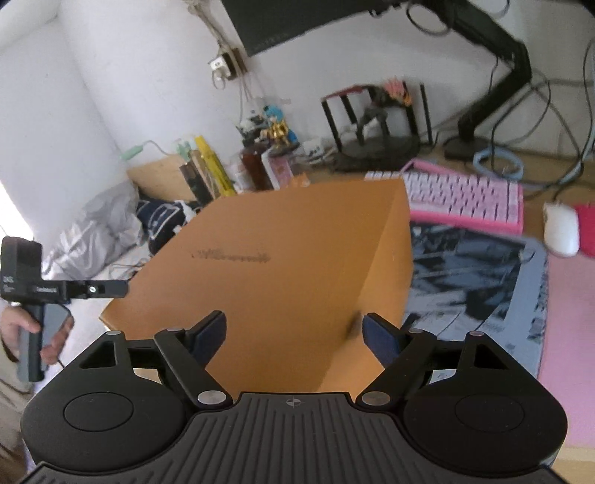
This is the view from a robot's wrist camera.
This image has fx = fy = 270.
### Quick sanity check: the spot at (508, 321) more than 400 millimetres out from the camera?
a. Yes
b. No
b. No

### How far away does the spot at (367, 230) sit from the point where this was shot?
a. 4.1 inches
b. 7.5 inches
b. 7.5 inches

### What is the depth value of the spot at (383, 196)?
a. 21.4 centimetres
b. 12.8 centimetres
a. 21.4 centimetres

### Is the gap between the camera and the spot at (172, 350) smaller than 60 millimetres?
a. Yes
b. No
b. No

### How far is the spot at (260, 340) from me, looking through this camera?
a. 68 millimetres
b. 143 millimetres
b. 143 millimetres

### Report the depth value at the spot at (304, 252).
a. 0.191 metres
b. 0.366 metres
a. 0.191 metres

